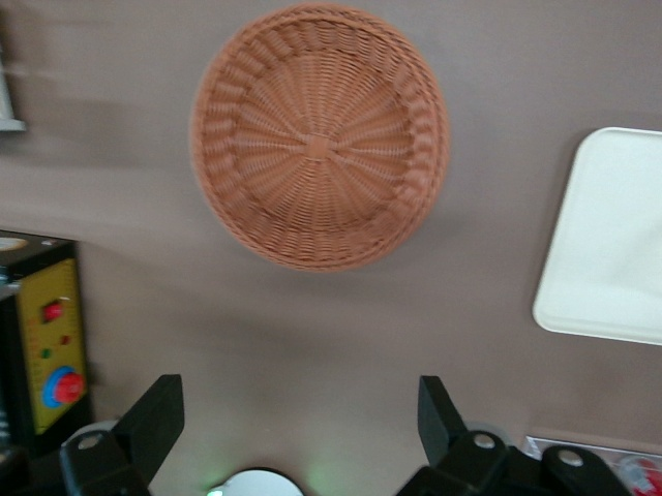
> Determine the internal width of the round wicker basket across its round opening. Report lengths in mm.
About 273mm
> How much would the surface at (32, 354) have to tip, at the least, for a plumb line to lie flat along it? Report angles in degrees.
About 0 deg
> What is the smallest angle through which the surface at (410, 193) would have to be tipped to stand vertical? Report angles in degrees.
About 32 deg
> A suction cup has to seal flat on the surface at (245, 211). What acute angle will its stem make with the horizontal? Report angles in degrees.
About 36 deg
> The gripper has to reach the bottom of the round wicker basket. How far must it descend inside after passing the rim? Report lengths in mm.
About 45mm
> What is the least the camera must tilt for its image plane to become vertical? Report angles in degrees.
About 73 deg
